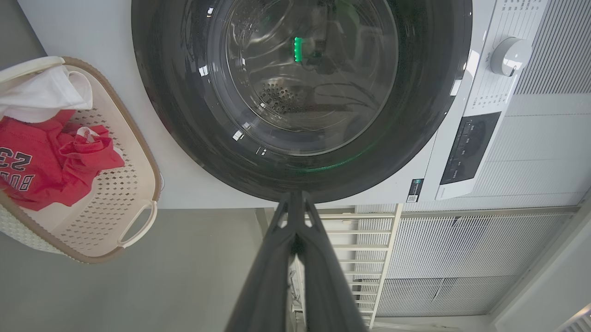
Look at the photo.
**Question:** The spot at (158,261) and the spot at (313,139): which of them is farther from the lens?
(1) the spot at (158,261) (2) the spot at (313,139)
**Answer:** (1) the spot at (158,261)

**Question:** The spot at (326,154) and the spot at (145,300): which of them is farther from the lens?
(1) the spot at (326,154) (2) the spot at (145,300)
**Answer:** (2) the spot at (145,300)

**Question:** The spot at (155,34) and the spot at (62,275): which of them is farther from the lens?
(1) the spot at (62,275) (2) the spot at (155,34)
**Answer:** (1) the spot at (62,275)

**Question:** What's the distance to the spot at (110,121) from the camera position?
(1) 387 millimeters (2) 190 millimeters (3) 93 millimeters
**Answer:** (1) 387 millimeters

